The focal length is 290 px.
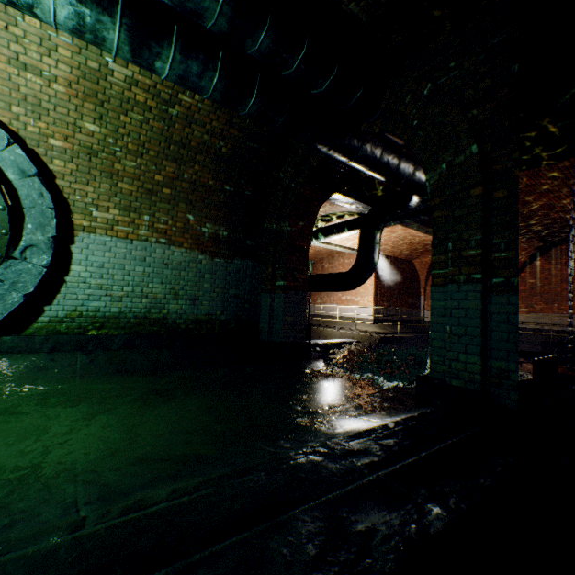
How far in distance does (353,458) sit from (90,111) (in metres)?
5.61

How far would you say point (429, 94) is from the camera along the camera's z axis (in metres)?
3.62

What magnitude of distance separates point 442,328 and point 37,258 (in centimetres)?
553

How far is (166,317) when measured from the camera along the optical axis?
5509mm

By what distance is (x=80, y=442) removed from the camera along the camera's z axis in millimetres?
2704

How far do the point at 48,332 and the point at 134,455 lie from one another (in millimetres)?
3387

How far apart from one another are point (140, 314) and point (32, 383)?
1.78 meters

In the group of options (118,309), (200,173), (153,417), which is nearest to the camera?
(153,417)

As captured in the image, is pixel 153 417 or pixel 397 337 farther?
pixel 397 337

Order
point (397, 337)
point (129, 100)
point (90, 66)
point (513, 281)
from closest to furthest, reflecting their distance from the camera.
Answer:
point (513, 281), point (90, 66), point (129, 100), point (397, 337)

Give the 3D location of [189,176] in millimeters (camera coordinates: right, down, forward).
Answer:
(-1838, -2076, 5522)

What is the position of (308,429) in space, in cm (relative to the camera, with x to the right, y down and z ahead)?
(20, 138, 285)

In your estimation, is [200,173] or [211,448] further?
[200,173]

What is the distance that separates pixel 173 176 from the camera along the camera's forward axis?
212 inches

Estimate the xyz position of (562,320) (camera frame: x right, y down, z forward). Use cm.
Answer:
(1288, 153, 1369)

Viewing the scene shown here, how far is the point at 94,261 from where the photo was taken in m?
4.86

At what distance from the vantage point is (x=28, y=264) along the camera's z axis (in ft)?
13.7

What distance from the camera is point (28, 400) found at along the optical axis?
332 cm

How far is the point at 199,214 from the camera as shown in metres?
5.82

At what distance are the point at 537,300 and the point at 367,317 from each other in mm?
8200

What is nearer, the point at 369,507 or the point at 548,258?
the point at 369,507

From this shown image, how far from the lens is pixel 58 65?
13.0 feet

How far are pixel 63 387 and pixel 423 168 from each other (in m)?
5.42
